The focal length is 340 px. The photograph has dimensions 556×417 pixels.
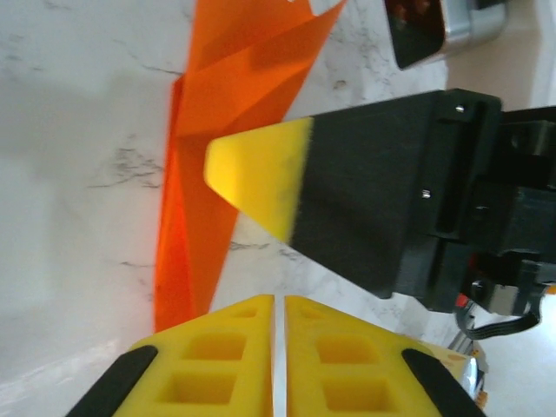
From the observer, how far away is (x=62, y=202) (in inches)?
4.04

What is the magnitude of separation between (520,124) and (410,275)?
52 millimetres

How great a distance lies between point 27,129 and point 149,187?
0.133 ft

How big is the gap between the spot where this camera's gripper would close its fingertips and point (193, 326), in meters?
0.03

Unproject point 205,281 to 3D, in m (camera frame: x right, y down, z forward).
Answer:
(-0.029, 0.031, 0.139)

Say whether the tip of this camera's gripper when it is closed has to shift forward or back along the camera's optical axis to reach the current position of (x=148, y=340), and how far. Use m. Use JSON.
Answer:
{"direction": "back", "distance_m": 0.029}

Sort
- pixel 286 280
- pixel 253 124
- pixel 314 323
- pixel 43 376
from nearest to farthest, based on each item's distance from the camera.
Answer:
pixel 314 323, pixel 43 376, pixel 253 124, pixel 286 280

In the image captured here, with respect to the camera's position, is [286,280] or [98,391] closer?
[98,391]

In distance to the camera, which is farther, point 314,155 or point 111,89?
point 111,89

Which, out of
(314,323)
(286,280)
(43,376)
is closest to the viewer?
(314,323)

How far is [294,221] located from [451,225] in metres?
0.05

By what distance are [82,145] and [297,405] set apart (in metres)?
0.10

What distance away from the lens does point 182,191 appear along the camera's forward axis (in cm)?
12.8

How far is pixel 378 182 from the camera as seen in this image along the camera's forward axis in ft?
0.30

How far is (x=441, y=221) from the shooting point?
0.10m

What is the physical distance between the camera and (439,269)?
10.4 centimetres

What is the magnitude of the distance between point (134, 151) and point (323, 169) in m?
0.07

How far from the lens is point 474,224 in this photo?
3.80 inches

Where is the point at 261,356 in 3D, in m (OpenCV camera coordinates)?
(-0.003, 0.027, 0.061)

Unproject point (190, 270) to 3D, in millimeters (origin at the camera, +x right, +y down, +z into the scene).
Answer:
(-33, 25, 132)

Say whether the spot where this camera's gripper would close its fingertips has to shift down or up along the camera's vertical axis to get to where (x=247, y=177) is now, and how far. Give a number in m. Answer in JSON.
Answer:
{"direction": "up", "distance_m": 0.038}

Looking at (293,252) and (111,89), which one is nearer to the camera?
(111,89)

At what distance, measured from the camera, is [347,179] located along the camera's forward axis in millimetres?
91

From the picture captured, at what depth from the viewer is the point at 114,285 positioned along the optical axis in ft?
0.38

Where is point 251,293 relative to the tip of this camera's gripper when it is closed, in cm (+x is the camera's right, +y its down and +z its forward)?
(-1.4, 1.3, 7.3)

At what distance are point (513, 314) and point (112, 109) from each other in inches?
5.45

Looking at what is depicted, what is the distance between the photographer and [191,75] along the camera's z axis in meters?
0.13
